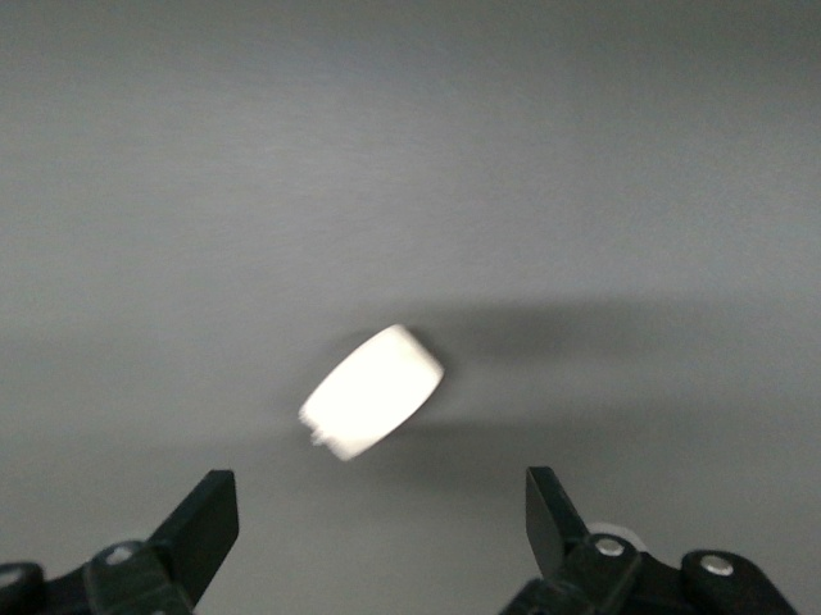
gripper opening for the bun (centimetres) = 4.1
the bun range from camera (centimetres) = 23.1
